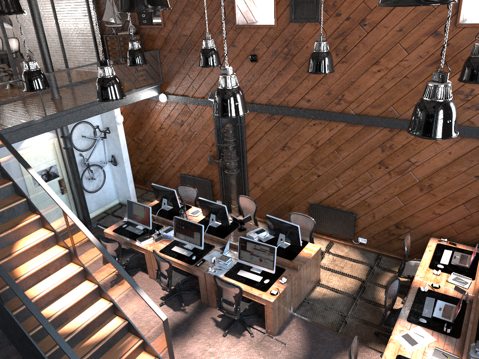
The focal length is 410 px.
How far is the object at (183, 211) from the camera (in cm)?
888.4
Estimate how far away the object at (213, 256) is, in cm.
758.4
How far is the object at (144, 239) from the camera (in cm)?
818.0
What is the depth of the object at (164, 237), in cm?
818.1
